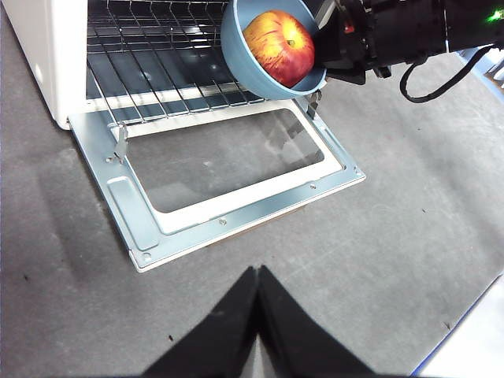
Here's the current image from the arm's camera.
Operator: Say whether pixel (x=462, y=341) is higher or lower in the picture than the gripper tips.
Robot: lower
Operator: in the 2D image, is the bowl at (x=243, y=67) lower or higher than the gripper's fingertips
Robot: higher
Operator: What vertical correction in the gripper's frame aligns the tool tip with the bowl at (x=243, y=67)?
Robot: up: 6.0 cm
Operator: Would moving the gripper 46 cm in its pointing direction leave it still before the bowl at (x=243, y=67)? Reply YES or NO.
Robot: NO
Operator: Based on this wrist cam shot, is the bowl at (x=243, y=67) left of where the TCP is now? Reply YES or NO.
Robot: YES
